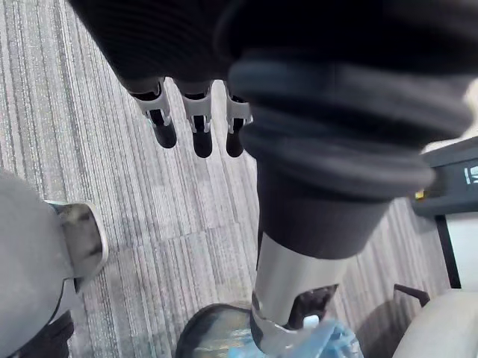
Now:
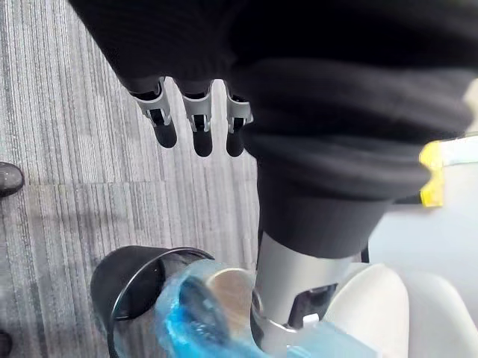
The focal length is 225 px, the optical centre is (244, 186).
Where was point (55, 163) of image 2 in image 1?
[132, 223]
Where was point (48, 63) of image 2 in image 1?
[115, 114]
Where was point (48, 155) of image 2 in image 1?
[124, 215]
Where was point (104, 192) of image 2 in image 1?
[182, 246]
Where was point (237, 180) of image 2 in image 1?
hidden
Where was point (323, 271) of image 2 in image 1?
on the gripper
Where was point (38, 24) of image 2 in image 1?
[101, 75]
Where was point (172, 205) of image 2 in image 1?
[249, 250]
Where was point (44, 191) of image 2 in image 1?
[123, 257]
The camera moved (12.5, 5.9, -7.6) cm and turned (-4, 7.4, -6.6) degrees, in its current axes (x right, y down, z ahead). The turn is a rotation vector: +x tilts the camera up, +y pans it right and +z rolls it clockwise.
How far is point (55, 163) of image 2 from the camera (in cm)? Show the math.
Match in image 1: (132, 223)
Lens distortion: small
Without the rotation = (132, 223) rotated by (4, -7.4, 6.6) degrees = (91, 194)
Disparity in x = 91 - 55 = 36 px
Pixels from centre = 91 - 244 = -153 px
Depth = (focal length · move right - pixels from centre · move ahead) / disparity = (225 · 12.5 - (-153) · (-7.6)) / 36 = (2812.5 - 1162.8) / 36 = 1649.7 / 36 = 45.8 cm
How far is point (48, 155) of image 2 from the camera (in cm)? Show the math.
Match in image 1: (124, 215)
Lens distortion: small
Without the rotation = (124, 215) rotated by (4, -7.4, 6.6) degrees = (83, 184)
Disparity in x = 83 - 48 = 35 px
Pixels from centre = 83 - 244 = -161 px
Depth = (focal length · move right - pixels from centre · move ahead) / disparity = (225 · 12.5 - (-161) · (-7.6)) / 35 = (2812.5 - 1223.6) / 35 = 1588.9 / 35 = 45.4 cm
